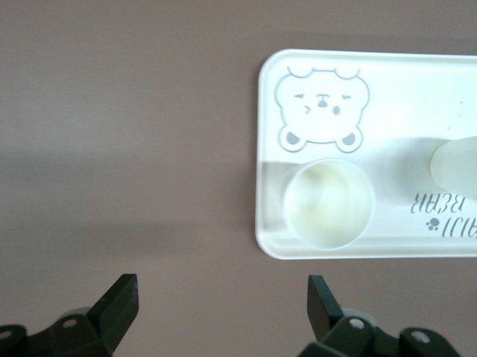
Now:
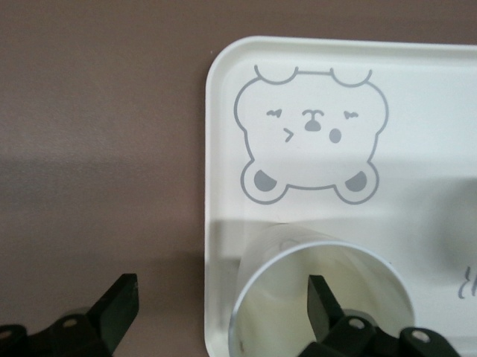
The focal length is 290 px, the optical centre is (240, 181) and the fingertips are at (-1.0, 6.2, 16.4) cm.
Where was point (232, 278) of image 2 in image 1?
[273, 198]
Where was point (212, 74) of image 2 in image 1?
[262, 72]
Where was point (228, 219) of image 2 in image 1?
[270, 161]
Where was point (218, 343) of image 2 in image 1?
[264, 237]
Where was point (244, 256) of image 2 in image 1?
[281, 183]
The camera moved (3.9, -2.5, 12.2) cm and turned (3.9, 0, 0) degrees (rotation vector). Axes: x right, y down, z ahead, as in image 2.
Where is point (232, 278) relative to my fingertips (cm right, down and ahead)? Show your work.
Same point in image 1: (273, 198)
Lens distortion: small
Corrected for the turn = (273, 198) rotated by (-3.9, 0, 0) degrees = (273, 218)
Parallax in y = 218 - 278 = -60 px
Pixels from centre = 218 - 181 = 37 px
Depth = (focal length · move down - pixels from centre · move ahead) / parallax = (290 · (-2.5) - 37 · 12.2) / (-60) = (-725 - 451.4) / (-60) = -1176.4 / (-60) = 19.6 cm
Right of the camera = (x - centre x) · depth / focal length = (232 - 240) · 19.6 / 290 = -0.5 cm
Down from the camera = (y - centre y) · depth / focal length = (278 - 181) · 19.6 / 290 = 6.6 cm
Offset = (right, down, depth) - fingertips = (-0.5, 6.6, 19.6) - (-1.0, 6.2, 16.4) = (0.5, 0.4, 3.2) cm
Is that point where the fingertips would close? no
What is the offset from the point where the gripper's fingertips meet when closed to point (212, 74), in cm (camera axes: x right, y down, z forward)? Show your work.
Same point in image 1: (262, 72)
Lens distortion: small
Corrected for the turn = (262, 72) rotated by (-3.9, 0, 0) degrees = (262, 94)
Parallax in x = 262 - 212 = 50 px
Pixels from centre = 262 - 240 = 22 px
Depth = (focal length · move right - pixels from centre · move ahead) / parallax = (290 · 3.9 - 22 · 12.2) / 50 = (1131 - 268.4) / 50 = 862.6 / 50 = 17.3 cm
Right of the camera = (x - centre x) · depth / focal length = (212 - 240) · 17.3 / 290 = -1.7 cm
Down from the camera = (y - centre y) · depth / focal length = (74 - 181) · 17.3 / 290 = -6.4 cm
Offset = (right, down, depth) - fingertips = (-1.7, -6.4, 17.3) - (-1.0, 6.2, 16.4) = (-0.7, -12.6, 0.9) cm
Is that point where the fingertips would close? no
